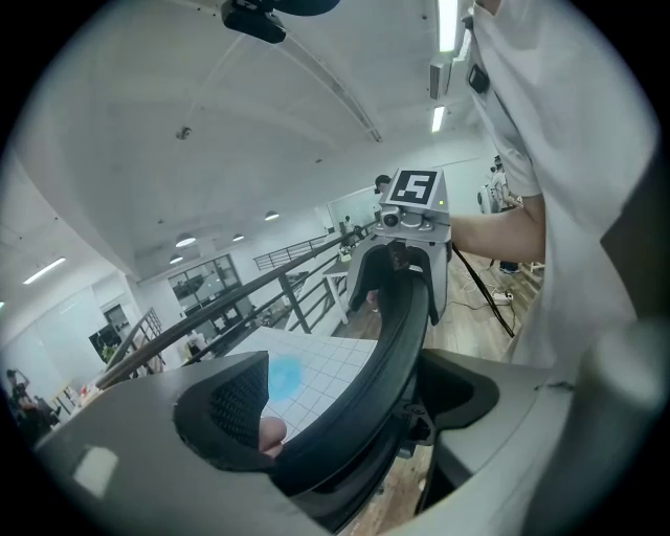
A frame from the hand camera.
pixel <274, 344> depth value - 0.74 m
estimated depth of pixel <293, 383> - 0.48 m
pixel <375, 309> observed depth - 2.05 m
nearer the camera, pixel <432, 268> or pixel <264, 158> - pixel <432, 268>
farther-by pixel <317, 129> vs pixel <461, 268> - 0.49 m
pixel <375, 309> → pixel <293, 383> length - 1.69 m
